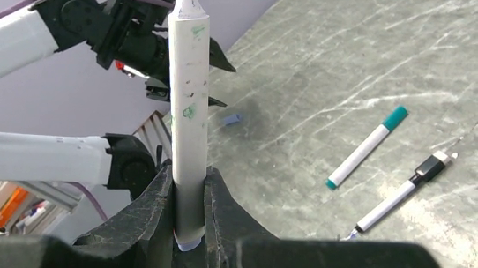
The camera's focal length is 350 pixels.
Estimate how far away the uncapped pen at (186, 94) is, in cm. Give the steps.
Physical size ≈ 1.3 cm
Edges: (170, 94), (208, 94)
Apparent size = 208 − 170 = 38 px
Depth = focal length × physical size / apparent size = 350 × 1.3 / 38 = 12.0 cm
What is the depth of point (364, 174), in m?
0.384
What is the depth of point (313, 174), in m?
0.430
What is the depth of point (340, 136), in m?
0.435
